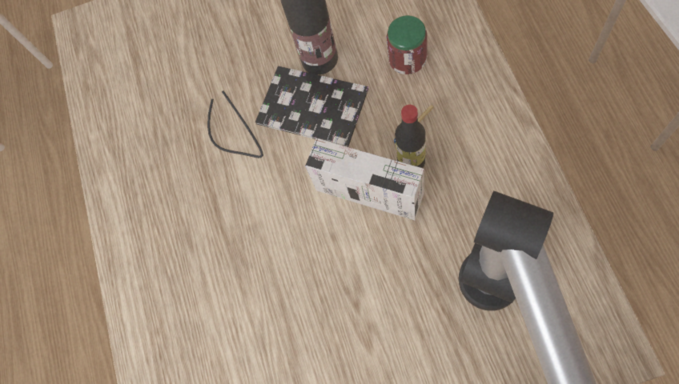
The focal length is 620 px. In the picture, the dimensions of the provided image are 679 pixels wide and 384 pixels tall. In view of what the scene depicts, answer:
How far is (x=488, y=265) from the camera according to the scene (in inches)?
42.33

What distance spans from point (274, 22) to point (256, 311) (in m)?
0.70

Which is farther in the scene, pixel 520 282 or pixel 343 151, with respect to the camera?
pixel 343 151

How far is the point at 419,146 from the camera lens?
1.21 m

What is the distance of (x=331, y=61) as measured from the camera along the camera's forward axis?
1421 mm

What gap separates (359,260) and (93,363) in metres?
1.23

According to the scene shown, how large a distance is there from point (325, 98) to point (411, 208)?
0.35m

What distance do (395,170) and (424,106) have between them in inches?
10.21

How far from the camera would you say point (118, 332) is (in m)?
1.29

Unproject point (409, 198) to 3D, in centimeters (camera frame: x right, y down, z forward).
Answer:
(13.2, 1.1, 117.6)

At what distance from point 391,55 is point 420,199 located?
0.33 m

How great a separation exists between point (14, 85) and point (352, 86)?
5.644 feet

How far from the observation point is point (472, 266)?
3.646 ft

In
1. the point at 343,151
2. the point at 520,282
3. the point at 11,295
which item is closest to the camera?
the point at 520,282

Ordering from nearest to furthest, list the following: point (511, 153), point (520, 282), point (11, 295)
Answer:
1. point (520, 282)
2. point (511, 153)
3. point (11, 295)

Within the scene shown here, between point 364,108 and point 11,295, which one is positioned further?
point 11,295

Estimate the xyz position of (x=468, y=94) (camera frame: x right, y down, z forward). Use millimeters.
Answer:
(287, -216, 1383)

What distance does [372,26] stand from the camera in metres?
1.48

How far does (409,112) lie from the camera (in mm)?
1129

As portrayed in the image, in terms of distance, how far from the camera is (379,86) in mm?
1418

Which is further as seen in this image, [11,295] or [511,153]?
[11,295]

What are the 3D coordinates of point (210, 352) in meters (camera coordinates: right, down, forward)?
(-0.259, 0.324, 1.256)

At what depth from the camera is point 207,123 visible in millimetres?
1432
